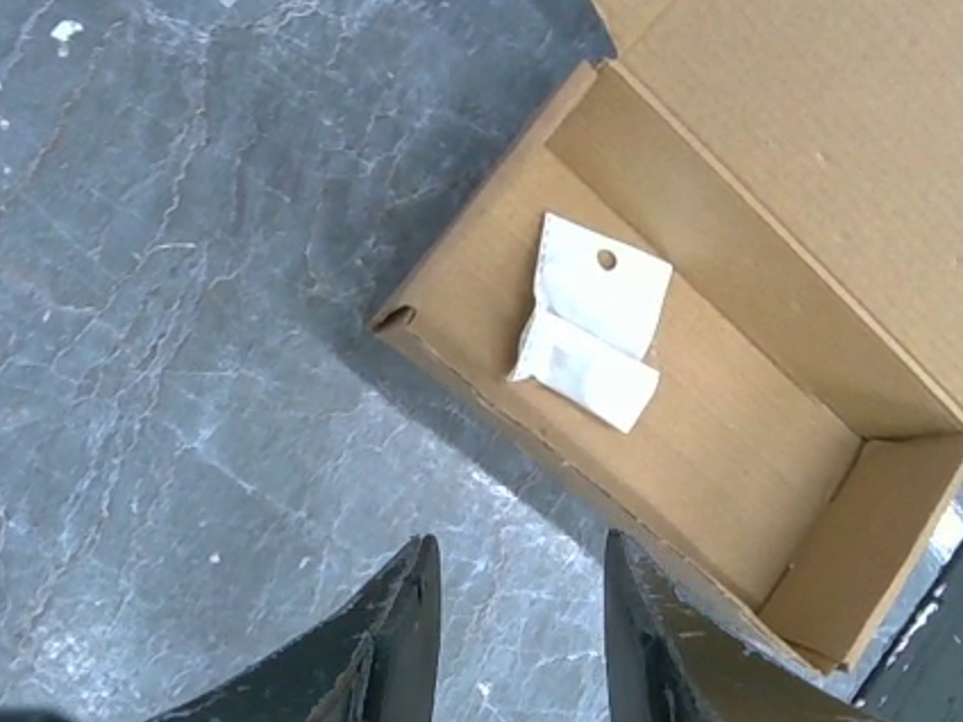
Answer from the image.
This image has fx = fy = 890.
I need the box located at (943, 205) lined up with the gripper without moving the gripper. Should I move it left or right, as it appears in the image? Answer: left
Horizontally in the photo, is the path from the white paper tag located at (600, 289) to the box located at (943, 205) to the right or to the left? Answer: right
